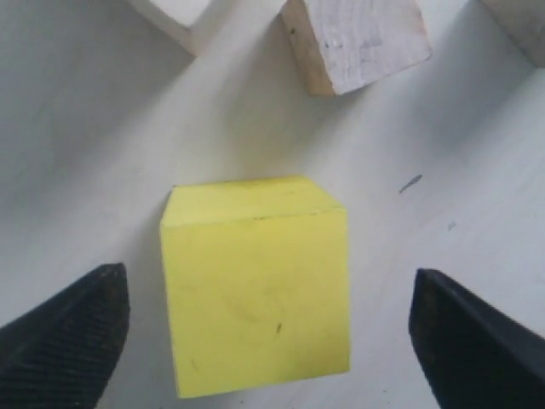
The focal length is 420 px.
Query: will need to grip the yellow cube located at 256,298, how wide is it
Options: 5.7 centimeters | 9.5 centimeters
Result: 5.7 centimeters
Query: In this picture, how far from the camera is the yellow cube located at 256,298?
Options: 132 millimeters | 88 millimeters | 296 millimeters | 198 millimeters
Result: 132 millimeters
